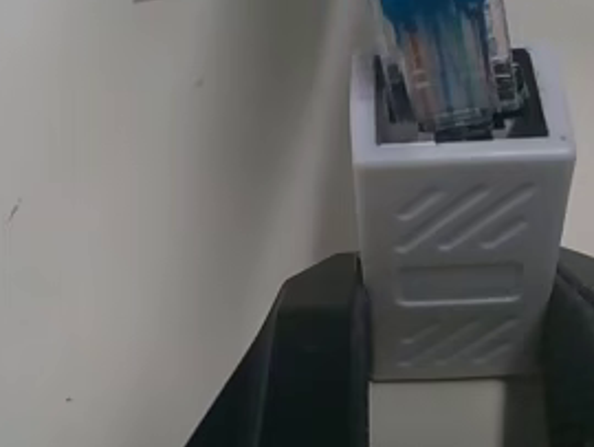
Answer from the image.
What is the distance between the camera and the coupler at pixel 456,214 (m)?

approx. 0.081 m

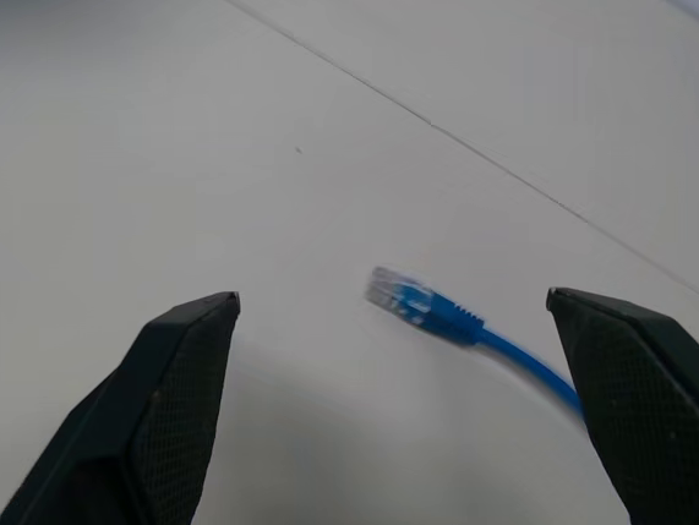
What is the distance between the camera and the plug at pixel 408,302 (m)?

approx. 0.160 m

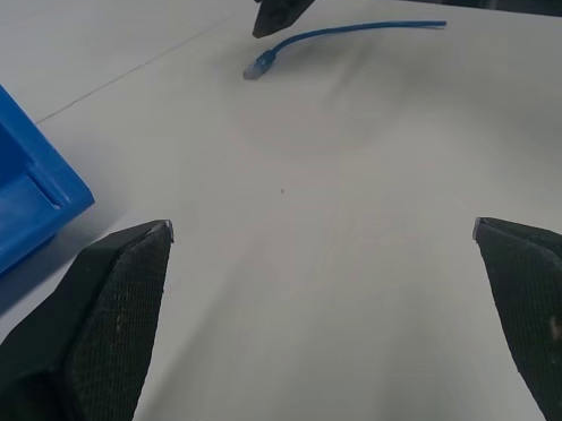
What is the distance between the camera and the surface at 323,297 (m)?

approx. 0.196 m

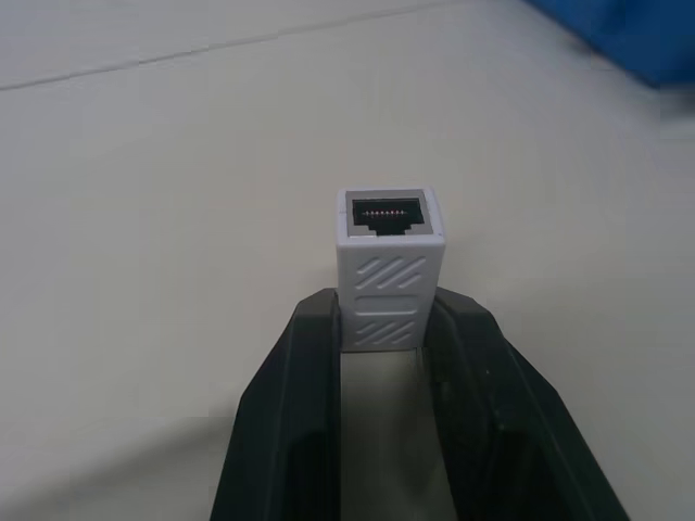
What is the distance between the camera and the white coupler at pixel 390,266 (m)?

approx. 0.080 m

